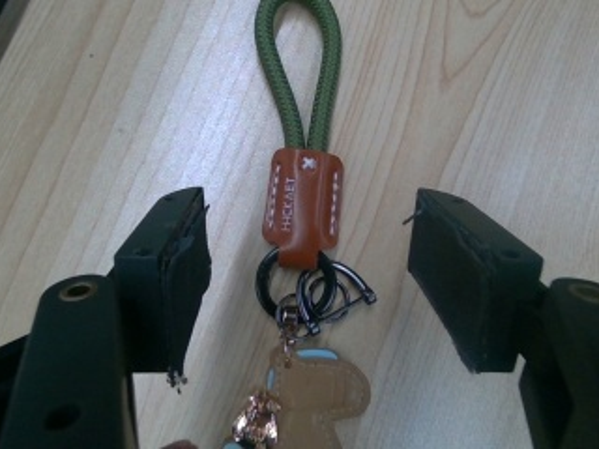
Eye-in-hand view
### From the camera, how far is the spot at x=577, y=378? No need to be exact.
About 6 cm

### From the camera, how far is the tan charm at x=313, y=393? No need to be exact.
About 14 cm

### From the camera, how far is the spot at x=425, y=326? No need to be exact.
About 15 cm

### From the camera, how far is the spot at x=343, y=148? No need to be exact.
About 15 cm

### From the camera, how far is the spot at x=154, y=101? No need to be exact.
About 15 cm

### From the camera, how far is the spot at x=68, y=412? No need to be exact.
About 5 cm

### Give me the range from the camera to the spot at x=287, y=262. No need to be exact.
About 14 cm

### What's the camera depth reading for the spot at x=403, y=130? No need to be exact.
About 15 cm

